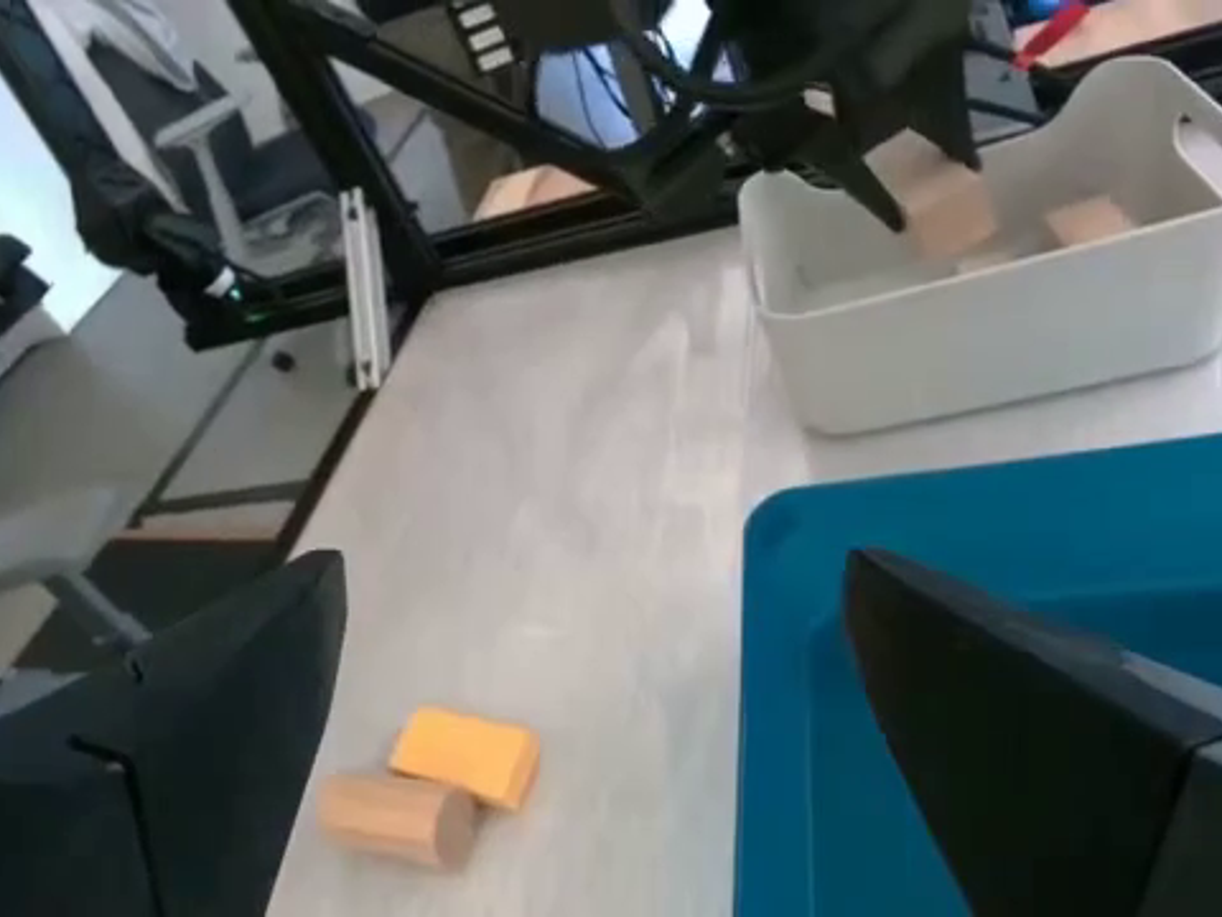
Is it true that the part of the blue bin @ column 1169, row 543 is anywhere but the right half of the image?
(1) no
(2) yes
1
From the middle of the image, which direction, right or left, should a sideways sweep go so that it meets the blue bin @ column 1169, row 543 on its way to the border?
(1) right
(2) left
1
